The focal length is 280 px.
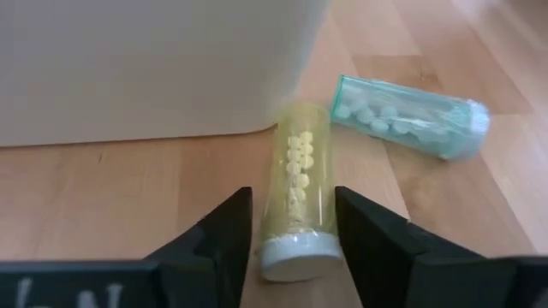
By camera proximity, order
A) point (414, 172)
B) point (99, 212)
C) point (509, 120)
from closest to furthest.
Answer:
point (99, 212) → point (414, 172) → point (509, 120)

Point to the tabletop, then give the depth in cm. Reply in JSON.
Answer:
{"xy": [102, 197], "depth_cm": 10.7}

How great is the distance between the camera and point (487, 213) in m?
0.117

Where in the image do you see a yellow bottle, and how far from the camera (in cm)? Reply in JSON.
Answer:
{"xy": [294, 190], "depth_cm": 9.5}

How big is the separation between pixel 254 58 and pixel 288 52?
0.012 meters

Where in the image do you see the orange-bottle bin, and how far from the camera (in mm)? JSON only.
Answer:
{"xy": [154, 59], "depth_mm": 85}

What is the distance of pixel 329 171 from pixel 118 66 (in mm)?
80

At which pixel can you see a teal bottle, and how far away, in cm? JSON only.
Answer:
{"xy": [409, 117], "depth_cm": 12.0}

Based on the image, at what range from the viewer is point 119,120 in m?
0.106

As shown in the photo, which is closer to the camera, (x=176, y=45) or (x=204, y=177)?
(x=176, y=45)

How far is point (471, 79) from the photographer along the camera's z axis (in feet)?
0.533

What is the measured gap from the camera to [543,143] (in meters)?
0.141

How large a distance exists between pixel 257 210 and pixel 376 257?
0.048 meters

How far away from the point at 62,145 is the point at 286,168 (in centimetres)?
9.6

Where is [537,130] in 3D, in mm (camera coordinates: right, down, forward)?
(139, -13, 145)

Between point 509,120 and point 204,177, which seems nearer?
point 204,177

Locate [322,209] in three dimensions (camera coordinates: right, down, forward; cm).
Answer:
(1.6, 1.8, 9.3)

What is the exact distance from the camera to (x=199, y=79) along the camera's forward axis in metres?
0.095

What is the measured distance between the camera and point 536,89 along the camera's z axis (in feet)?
0.532

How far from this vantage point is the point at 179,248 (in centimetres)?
6.2

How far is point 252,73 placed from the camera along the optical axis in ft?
0.317
